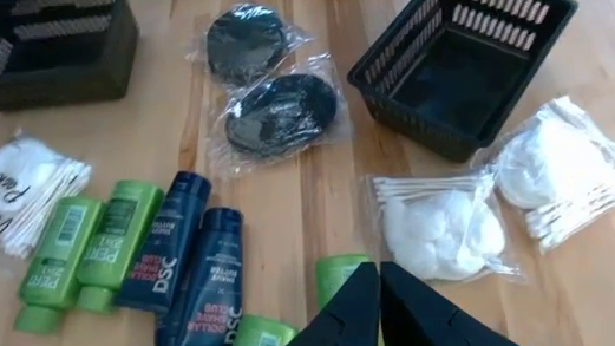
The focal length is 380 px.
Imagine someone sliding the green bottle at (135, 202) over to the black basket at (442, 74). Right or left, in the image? right
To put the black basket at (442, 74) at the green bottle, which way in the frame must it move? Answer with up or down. down
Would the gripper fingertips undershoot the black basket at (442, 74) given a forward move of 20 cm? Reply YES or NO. YES
